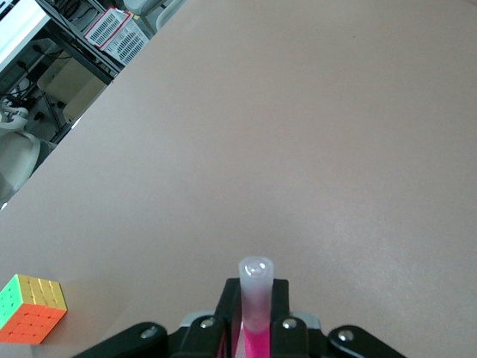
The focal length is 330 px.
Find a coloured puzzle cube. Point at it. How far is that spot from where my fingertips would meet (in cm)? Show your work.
Where the fingertips would meet: at (256, 313), depth ≈ 16.4 cm
Coloured puzzle cube: at (33, 305), depth ≈ 41.8 cm
Forward = object depth − fingertip depth = 41.8 − 16.4 = 25.4 cm
Right of the fingertips ≈ -29.9 cm
Down from the fingertips ≈ 8.8 cm
Total distance = √(forward² + right² + down²) = √(25.4² + (-29.9)² + 8.8²) = 40.2 cm
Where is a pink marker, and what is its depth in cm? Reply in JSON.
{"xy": [254, 268], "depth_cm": 14.9}
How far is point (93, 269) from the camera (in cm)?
46.3
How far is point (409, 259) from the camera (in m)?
0.276
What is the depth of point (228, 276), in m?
0.353
